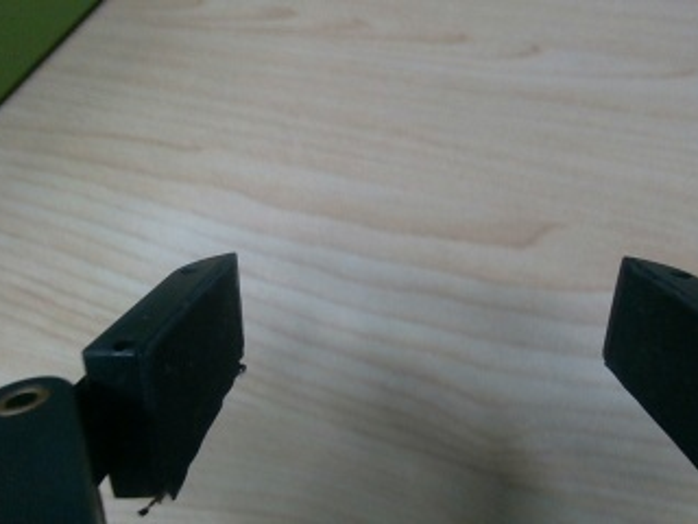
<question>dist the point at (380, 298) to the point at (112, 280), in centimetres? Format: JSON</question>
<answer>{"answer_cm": 8.8}</answer>
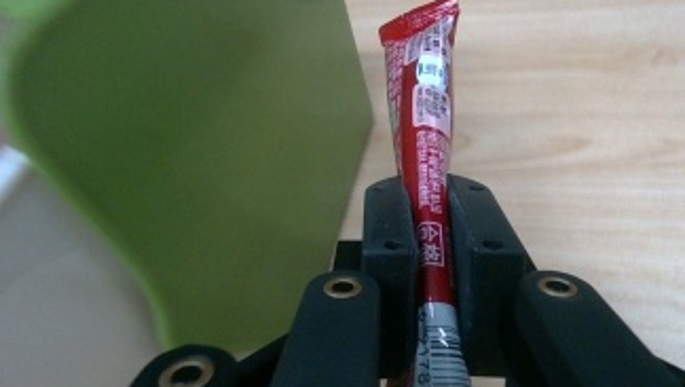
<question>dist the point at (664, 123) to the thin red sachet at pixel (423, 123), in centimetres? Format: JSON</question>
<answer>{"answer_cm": 13.9}</answer>
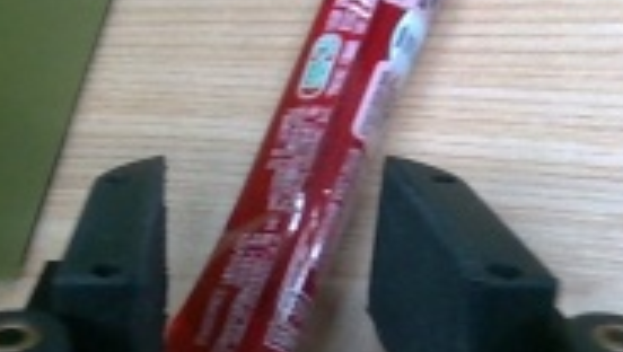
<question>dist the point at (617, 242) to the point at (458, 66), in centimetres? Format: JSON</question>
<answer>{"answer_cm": 4.2}</answer>
